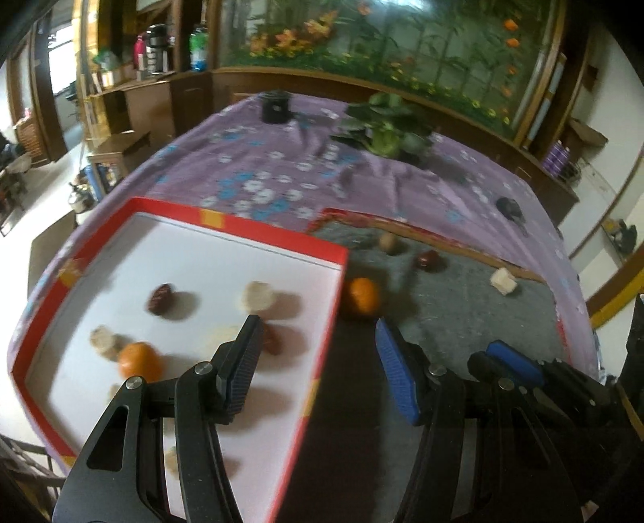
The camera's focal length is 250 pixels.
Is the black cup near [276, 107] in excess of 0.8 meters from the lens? no
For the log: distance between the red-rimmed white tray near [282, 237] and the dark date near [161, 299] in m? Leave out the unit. 0.118
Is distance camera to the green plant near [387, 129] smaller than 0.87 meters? yes
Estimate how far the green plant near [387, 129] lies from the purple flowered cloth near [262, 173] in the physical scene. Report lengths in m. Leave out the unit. 0.220
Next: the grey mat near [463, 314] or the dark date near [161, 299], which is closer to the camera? dark date
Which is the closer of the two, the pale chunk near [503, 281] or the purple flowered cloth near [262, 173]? pale chunk
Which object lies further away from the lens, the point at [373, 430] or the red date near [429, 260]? red date near [429, 260]
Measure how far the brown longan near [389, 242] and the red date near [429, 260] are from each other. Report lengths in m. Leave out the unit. 0.048
